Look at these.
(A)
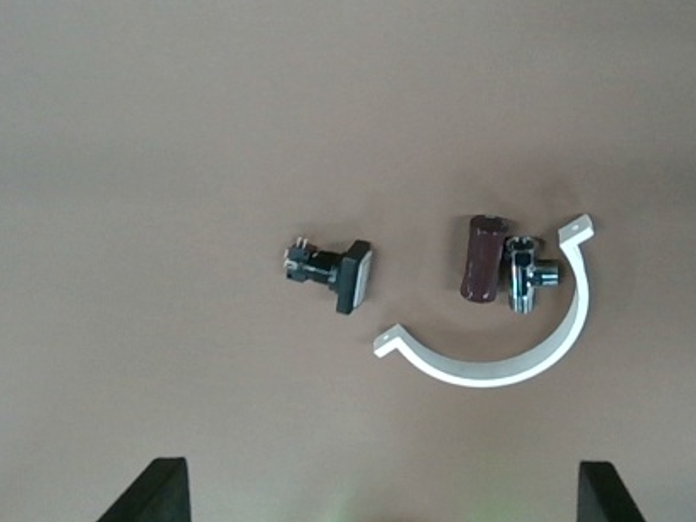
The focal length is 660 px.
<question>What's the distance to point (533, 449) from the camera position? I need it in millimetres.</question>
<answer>581 mm</answer>
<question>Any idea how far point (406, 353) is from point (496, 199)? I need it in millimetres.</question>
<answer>145 mm</answer>
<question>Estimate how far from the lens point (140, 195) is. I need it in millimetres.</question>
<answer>527 mm</answer>
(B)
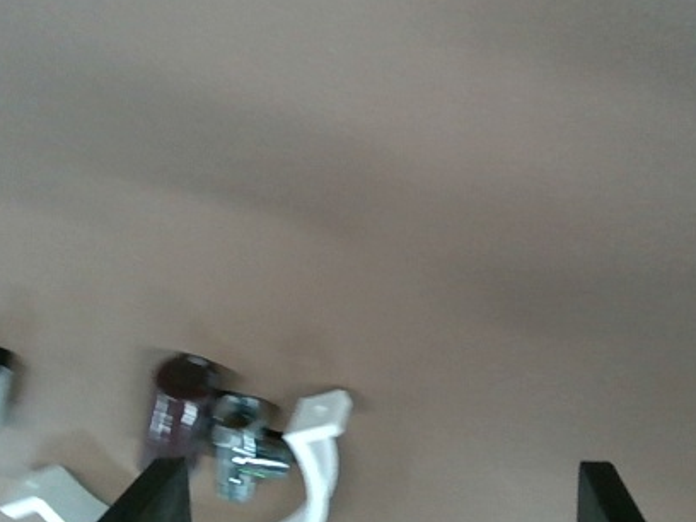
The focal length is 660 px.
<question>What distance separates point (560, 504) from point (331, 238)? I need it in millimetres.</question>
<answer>189 mm</answer>
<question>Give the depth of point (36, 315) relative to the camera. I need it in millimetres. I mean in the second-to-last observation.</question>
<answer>597 mm</answer>
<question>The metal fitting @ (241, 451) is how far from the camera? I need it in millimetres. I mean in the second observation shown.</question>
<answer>326 mm</answer>
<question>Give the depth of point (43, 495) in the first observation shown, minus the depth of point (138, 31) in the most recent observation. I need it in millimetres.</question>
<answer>454 mm</answer>
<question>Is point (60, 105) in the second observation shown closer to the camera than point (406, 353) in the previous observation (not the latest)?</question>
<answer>yep</answer>
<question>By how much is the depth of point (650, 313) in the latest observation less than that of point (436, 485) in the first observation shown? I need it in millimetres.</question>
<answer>346 mm</answer>
